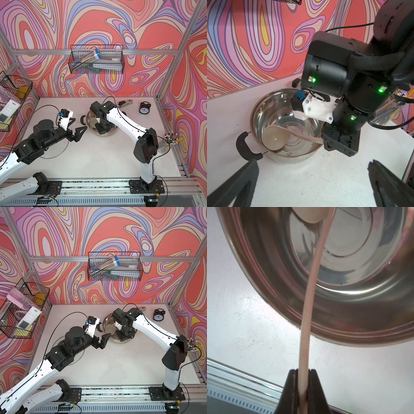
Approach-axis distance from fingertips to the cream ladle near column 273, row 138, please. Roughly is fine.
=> roughly 9 in
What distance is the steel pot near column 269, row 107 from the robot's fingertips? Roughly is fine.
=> roughly 15 in
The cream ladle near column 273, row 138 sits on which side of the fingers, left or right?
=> left
